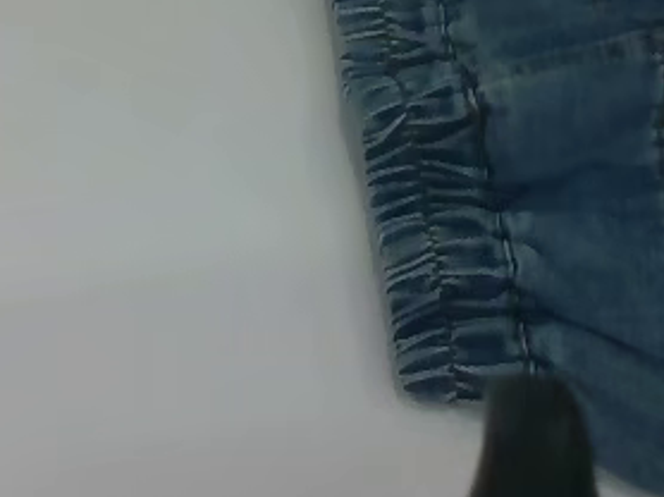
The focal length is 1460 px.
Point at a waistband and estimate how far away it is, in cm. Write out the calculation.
Position in the image: (423, 168)
Endpoints: (359, 130), (476, 107)
Size in pixels = sqrt((476 - 359)**2 + (130 - 107)**2) = 119 px
True size ~ 4.3 cm
Depth = focal length * true size / size in pixels = 1460 * 4.3 / 119 = 52.8 cm
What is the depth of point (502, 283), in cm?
48.2
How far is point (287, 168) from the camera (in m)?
0.528
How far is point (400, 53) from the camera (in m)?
0.540
